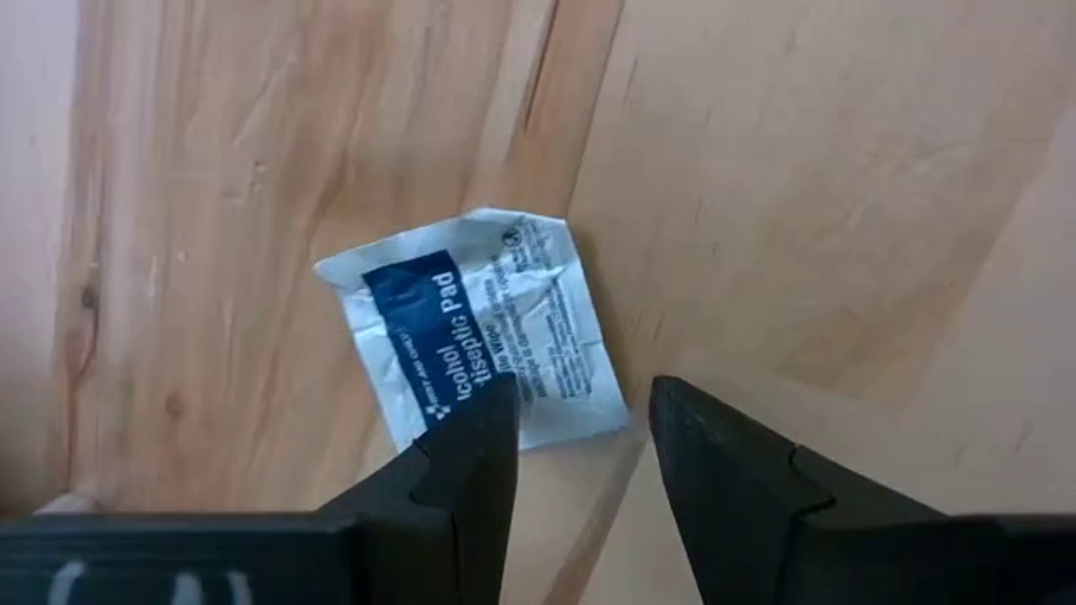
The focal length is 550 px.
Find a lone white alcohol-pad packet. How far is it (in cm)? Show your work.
Location: (479, 343)
Endpoints: (370, 374), (590, 305)
Size in pixels = sqrt((590 - 370)^2 + (374 - 305)^2) = 231 px
Physical size: about 5.1 cm
Depth = focal length * physical size / size in pixels = 550 * 5.1 / 231 = 12.1 cm
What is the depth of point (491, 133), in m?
0.105
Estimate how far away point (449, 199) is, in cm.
10.9
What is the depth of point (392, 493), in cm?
6.0
